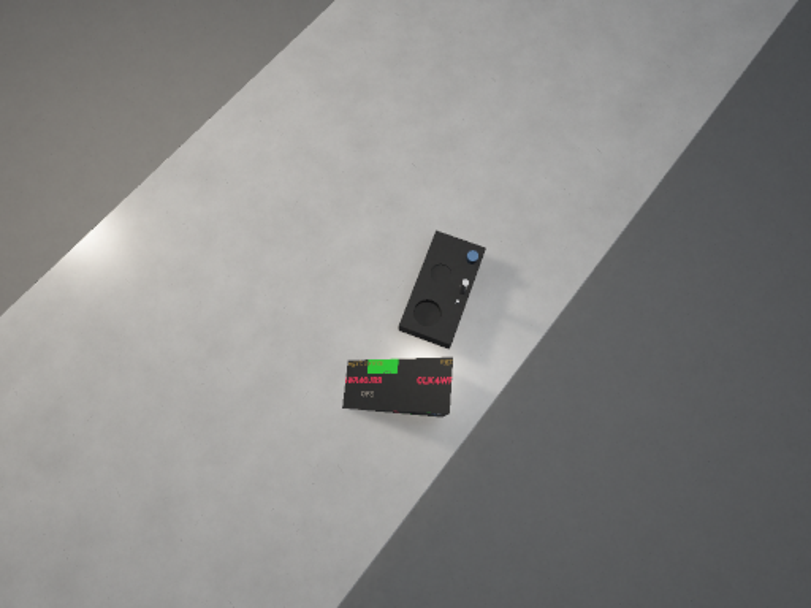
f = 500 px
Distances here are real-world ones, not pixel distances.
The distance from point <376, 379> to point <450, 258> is 0.195 m.
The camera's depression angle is 75 degrees.
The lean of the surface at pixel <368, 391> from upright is 52 degrees.
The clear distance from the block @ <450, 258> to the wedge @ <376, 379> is 0.028 m.
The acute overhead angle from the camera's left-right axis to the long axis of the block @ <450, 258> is 69 degrees.
